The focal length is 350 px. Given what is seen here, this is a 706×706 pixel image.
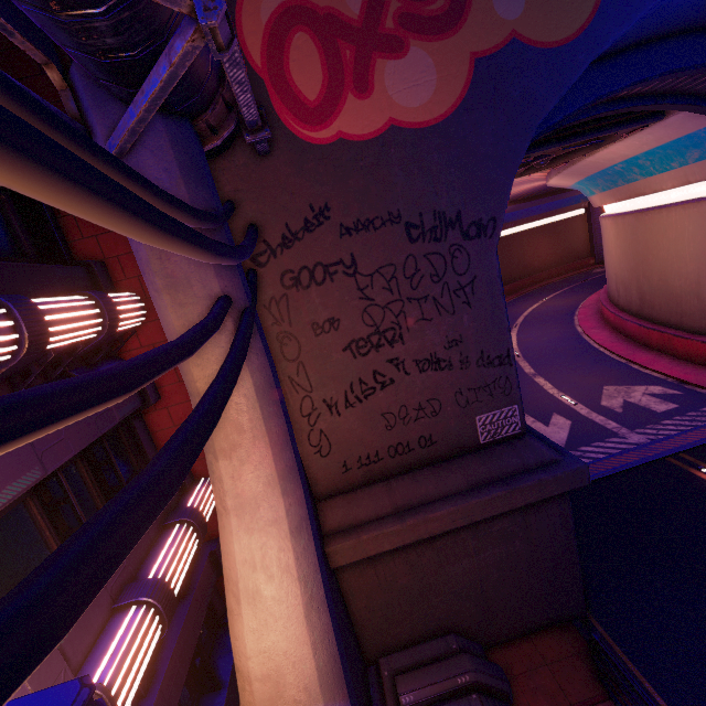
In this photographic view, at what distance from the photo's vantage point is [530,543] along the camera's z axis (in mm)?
7352

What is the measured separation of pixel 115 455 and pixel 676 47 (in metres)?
16.1

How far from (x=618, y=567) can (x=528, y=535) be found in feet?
12.6

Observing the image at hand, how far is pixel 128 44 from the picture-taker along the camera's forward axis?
2928mm

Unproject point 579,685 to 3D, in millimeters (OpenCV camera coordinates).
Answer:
(4355, 6389, 6781)

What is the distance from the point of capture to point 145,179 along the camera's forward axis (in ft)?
7.34

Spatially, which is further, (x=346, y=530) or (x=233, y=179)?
(x=346, y=530)

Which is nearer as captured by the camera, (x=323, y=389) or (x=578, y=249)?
(x=323, y=389)

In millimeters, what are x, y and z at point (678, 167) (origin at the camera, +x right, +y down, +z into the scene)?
(14313, -8162, 15500)

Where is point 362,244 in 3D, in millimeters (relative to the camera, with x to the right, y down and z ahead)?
(164, -1899, 6168)

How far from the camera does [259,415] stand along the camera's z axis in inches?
184

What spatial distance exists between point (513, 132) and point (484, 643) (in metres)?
10.3

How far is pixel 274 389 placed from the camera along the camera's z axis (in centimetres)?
490

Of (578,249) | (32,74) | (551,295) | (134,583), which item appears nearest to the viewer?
(134,583)

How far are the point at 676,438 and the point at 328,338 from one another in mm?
14081

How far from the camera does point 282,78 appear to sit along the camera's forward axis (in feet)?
18.1

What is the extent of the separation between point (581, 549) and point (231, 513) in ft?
32.6

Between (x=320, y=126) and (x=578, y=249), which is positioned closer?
(x=320, y=126)

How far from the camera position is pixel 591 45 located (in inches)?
235

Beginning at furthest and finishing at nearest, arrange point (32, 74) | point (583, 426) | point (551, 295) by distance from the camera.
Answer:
1. point (551, 295)
2. point (583, 426)
3. point (32, 74)

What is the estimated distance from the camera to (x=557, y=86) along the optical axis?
6.04m

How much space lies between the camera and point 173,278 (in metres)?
4.34

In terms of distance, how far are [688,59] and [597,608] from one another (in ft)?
44.1
